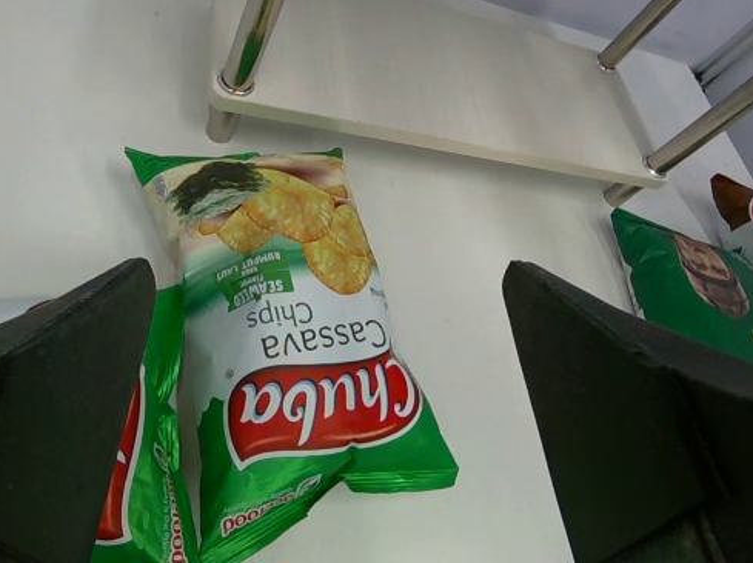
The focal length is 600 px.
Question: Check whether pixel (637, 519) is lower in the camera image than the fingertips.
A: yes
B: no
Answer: A

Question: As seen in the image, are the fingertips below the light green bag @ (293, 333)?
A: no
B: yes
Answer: A

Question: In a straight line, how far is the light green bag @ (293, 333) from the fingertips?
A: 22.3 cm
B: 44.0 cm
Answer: A

